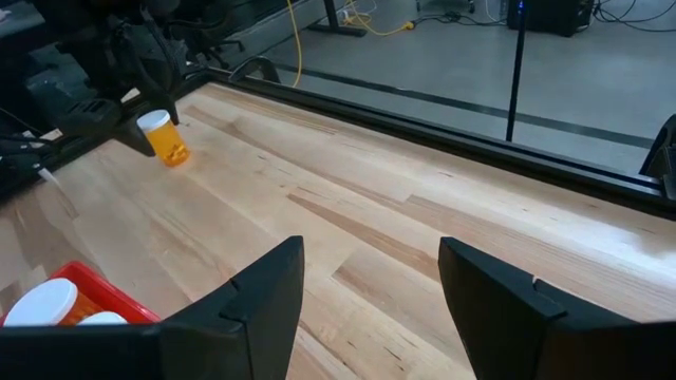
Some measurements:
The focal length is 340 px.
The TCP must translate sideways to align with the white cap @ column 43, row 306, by 22.2 centimeters left.
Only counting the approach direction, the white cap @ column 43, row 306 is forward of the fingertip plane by 9.9 centimeters.
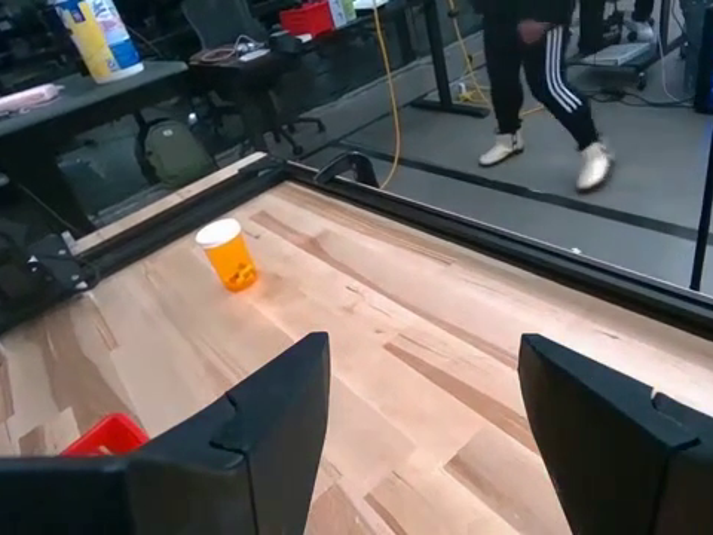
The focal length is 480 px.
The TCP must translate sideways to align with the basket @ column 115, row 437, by 19.0 centimeters left.
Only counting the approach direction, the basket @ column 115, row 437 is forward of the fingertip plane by 15.9 centimeters.
